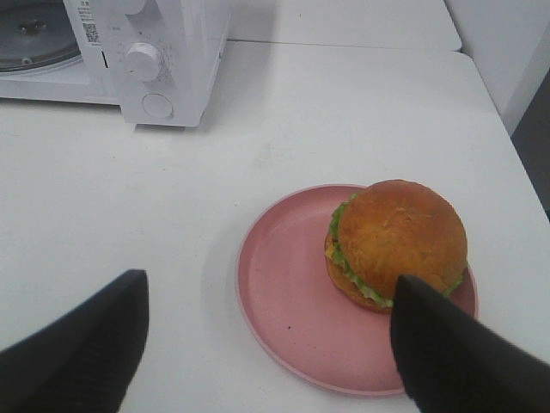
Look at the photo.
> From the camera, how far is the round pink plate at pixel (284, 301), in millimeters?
380 millimeters
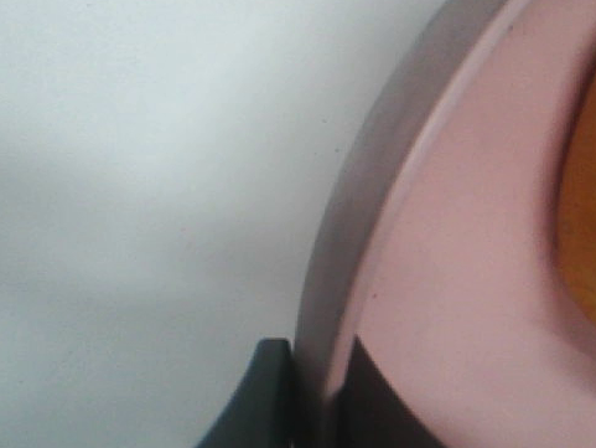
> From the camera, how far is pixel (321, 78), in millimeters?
196 millimeters
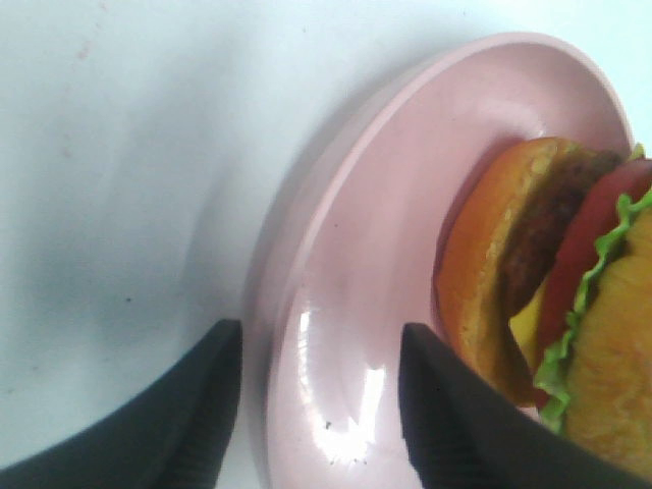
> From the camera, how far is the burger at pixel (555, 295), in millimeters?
156 millimeters
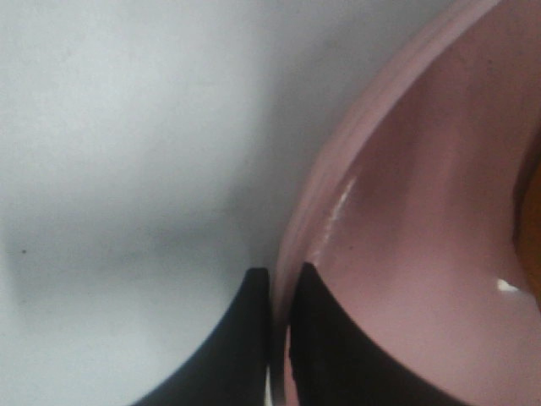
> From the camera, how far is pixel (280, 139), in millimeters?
112 millimeters
